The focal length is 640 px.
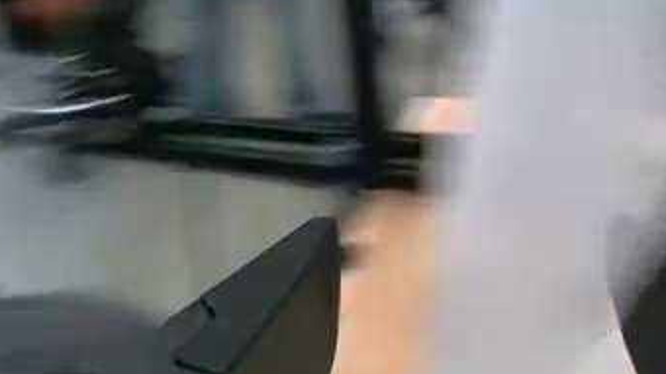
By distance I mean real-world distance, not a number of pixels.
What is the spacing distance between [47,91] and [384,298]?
2.059 metres

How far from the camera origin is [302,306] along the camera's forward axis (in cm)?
8.1

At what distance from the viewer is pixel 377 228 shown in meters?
0.526

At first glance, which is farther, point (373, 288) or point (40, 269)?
point (40, 269)

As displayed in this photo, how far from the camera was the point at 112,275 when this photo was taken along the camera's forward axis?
1618 millimetres

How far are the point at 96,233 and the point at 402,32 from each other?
56.46 inches

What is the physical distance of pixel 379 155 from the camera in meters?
0.560

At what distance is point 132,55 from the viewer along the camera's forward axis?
602 millimetres

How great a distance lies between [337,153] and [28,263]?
135.8 centimetres

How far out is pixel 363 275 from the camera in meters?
0.482

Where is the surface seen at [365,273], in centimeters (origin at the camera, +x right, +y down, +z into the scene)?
(2.6, 6.4, 48.3)

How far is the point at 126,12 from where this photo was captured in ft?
1.938

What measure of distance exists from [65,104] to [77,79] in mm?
154

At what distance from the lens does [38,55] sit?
2583mm

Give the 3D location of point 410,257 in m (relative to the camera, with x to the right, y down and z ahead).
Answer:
(0.061, 0.054, 0.491)

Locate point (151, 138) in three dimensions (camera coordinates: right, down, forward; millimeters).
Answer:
(-176, -50, 657)

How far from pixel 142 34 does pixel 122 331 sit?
26.2 centimetres

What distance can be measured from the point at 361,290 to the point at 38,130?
204.1 centimetres

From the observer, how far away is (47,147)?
2173mm
